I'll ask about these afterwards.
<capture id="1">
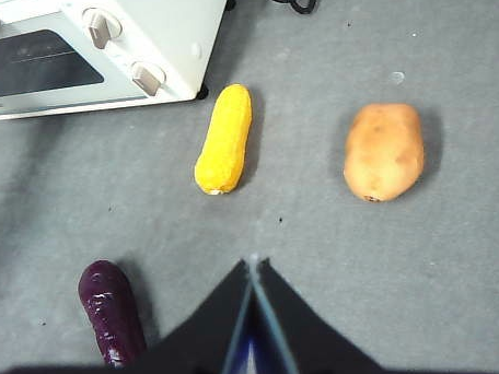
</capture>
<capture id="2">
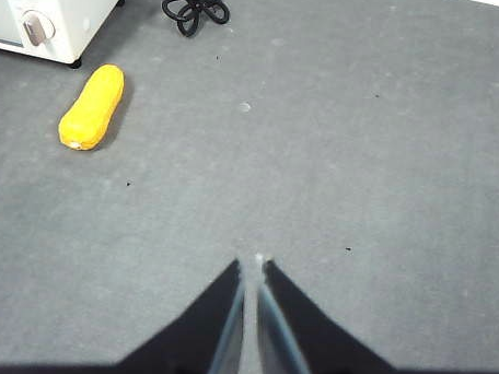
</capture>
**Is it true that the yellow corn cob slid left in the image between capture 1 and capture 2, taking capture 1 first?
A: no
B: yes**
B

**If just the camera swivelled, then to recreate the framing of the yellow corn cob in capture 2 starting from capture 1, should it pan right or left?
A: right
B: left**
A

